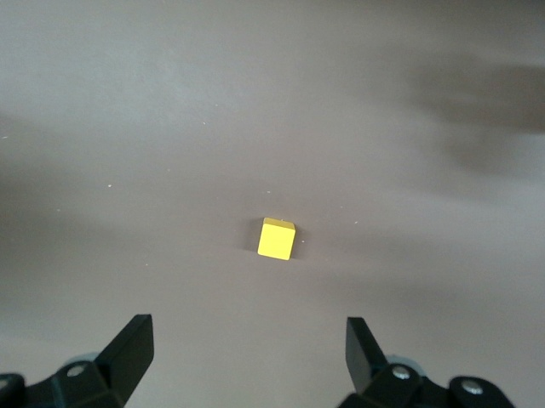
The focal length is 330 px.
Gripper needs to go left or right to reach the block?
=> right
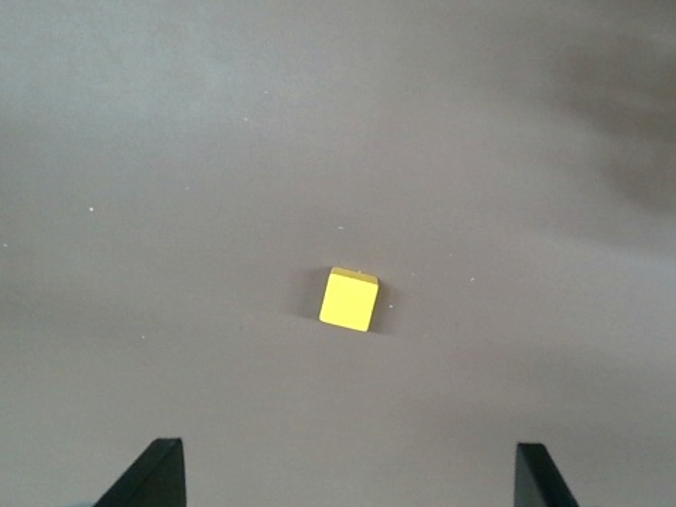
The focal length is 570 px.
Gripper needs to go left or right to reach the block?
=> left
